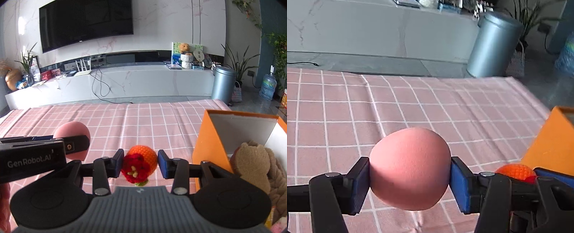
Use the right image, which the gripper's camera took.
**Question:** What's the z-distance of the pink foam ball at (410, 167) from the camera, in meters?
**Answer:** 0.120 meters from the camera.

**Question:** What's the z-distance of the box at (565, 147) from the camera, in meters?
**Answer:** 0.270 meters from the camera.

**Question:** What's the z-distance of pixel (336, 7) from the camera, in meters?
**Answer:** 1.215 meters from the camera.

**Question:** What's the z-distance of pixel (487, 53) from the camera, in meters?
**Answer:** 1.507 meters from the camera.

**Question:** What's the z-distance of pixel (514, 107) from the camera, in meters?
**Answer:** 0.529 meters from the camera.

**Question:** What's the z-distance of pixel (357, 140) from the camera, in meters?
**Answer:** 0.337 meters from the camera.

